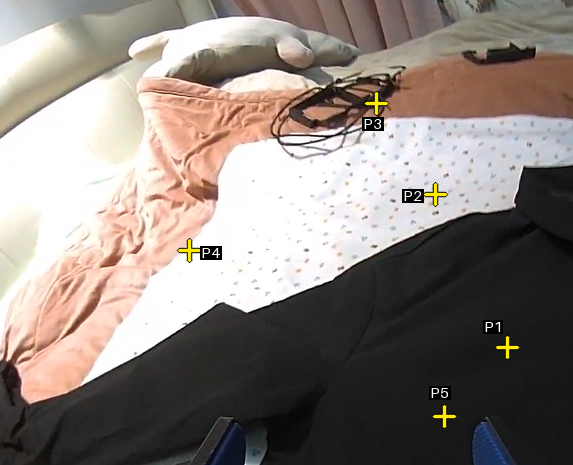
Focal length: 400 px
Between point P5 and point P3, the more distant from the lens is point P3.
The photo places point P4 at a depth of 62.1cm.
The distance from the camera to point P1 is 22.1cm.
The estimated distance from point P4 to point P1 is 49.8cm.
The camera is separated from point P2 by 47.1cm.
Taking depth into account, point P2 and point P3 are 26.2cm apart.
